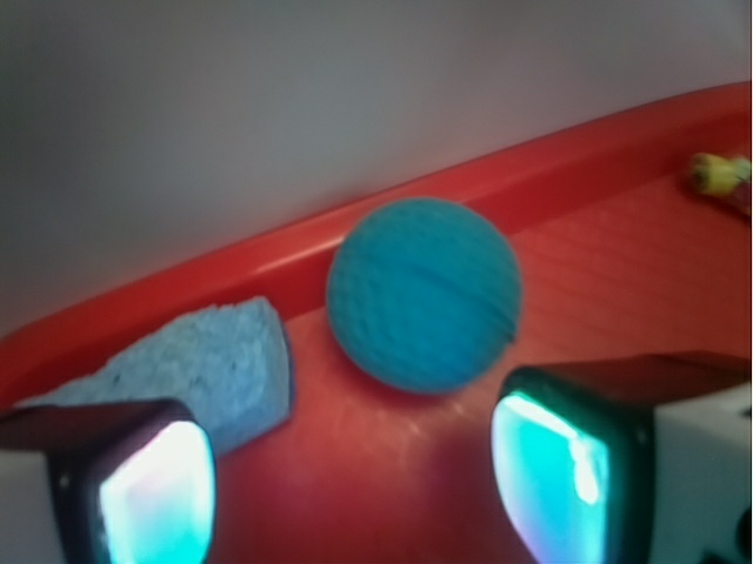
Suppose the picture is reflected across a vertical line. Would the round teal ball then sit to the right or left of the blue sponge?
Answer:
left
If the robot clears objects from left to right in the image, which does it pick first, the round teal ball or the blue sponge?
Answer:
the blue sponge
